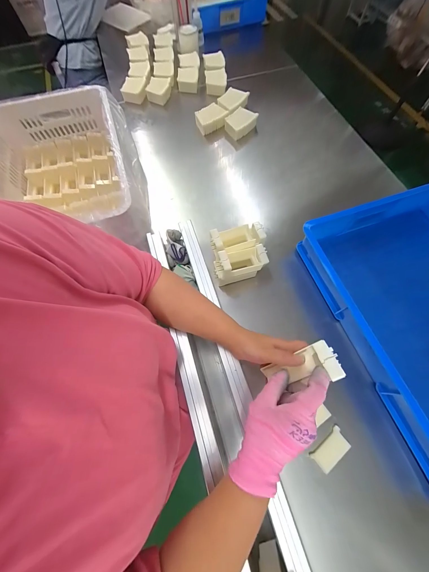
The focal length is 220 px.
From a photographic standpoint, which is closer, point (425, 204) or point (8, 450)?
point (8, 450)

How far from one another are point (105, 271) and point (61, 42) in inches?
67.63

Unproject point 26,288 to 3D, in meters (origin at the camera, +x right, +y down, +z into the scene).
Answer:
(-0.149, 0.002, 0.177)

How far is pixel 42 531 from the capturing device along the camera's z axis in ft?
0.48

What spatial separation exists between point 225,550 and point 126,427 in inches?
6.78

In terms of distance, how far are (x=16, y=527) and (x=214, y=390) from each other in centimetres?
46.2

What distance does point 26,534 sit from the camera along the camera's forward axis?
140 mm

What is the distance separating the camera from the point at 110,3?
1219 mm

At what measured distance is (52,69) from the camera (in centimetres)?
125.8

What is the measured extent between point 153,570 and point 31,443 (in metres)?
0.20

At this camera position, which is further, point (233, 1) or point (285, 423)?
point (233, 1)

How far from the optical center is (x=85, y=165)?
30.34 inches

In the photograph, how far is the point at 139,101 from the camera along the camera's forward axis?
3.008 ft

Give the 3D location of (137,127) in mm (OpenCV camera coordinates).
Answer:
(-317, -657, 923)

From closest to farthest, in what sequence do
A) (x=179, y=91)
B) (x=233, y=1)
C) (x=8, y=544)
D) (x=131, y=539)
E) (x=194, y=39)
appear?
(x=8, y=544) → (x=131, y=539) → (x=179, y=91) → (x=194, y=39) → (x=233, y=1)

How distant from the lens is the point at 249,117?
2.630ft

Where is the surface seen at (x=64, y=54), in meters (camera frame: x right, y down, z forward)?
(-0.816, -1.260, 1.216)

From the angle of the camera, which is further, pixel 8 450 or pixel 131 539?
pixel 131 539

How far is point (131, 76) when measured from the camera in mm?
941

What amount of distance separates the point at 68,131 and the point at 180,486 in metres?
1.10

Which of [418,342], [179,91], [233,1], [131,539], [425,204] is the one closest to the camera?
[131,539]

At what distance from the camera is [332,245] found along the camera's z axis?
0.60 metres

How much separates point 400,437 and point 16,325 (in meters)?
0.66
